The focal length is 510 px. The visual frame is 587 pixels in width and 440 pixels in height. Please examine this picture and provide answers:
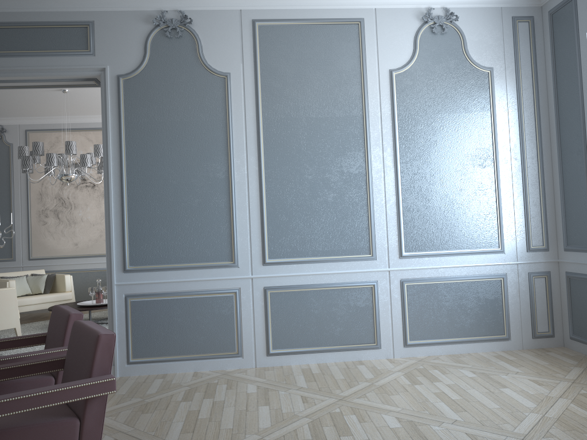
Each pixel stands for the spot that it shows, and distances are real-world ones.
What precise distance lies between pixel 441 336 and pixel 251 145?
6.63 feet

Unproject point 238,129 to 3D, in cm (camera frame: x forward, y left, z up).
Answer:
(377, 41, 61)

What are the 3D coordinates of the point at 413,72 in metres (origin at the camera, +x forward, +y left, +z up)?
(3.90, -0.92, 1.06)

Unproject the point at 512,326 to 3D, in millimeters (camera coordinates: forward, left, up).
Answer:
(3878, -1668, -879)

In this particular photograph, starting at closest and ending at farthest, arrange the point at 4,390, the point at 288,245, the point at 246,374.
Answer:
the point at 4,390 → the point at 246,374 → the point at 288,245

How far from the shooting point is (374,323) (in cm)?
380

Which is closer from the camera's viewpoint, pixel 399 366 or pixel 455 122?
pixel 399 366

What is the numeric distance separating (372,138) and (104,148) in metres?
1.98

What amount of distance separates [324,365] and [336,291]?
1.76ft

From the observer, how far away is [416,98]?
3.89m

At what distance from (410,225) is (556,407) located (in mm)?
1575

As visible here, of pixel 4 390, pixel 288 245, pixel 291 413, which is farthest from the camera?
pixel 288 245

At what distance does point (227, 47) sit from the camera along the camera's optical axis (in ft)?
12.4

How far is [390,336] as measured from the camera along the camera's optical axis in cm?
380

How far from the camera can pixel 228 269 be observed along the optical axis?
3.72 metres

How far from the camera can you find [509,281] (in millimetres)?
3891

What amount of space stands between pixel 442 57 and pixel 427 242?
143 cm

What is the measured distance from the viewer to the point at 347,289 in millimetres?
3788

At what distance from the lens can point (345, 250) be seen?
380cm

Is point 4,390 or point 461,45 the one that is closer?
point 4,390

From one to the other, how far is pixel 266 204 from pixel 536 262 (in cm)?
212

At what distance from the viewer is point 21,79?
3.73 metres

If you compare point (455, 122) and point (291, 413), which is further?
point (455, 122)
